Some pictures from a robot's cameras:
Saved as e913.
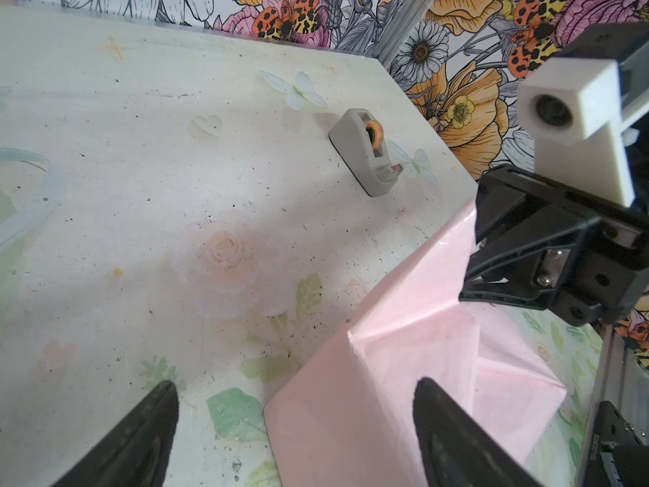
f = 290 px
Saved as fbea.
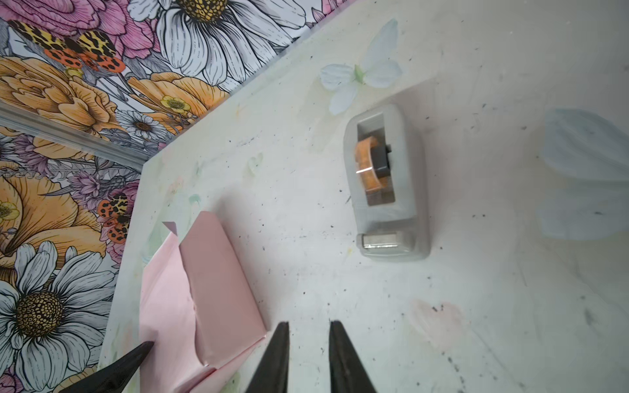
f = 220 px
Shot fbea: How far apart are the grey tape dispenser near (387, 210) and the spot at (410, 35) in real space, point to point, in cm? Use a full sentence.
Between the grey tape dispenser near (387, 210) and the spot at (410, 35), the distance is 18.9 centimetres.
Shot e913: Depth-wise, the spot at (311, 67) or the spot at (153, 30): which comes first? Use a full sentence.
Depth-wise, of the spot at (311, 67) and the spot at (153, 30), the nearer is the spot at (153, 30).
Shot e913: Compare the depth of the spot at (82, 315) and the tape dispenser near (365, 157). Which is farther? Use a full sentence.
Comparing the spot at (82, 315) with the tape dispenser near (365, 157), the object at greater depth is the tape dispenser near (365, 157).
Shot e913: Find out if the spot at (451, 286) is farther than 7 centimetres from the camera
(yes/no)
yes
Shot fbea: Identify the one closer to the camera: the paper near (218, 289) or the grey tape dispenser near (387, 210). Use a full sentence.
From the camera's viewpoint, the closer of the paper near (218, 289) and the grey tape dispenser near (387, 210) is the grey tape dispenser.
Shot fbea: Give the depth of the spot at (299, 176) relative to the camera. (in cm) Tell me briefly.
The spot at (299, 176) is at a depth of 28.6 centimetres.
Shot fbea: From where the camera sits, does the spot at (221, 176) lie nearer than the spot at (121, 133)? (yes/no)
yes
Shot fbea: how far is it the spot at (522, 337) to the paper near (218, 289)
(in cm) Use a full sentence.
The actual distance between the spot at (522, 337) and the paper near (218, 289) is close to 26.7 centimetres.
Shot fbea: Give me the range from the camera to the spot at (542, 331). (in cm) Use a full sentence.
By my estimate, the spot at (542, 331) is 13.4 centimetres from the camera.
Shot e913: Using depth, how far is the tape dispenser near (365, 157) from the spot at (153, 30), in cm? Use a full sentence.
The direct distance between the tape dispenser near (365, 157) and the spot at (153, 30) works out to 32.7 centimetres.
